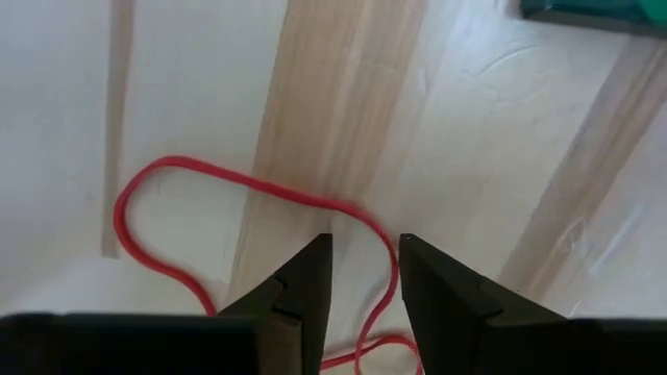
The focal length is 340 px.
Of the two, the spot at <340, 181> and the spot at <471, 281>, the farther is the spot at <340, 181>.
A straight line from the spot at <471, 281> to the spot at <494, 148> would be two inches long.
The photo places the spot at <454, 215> at a depth of four inches.
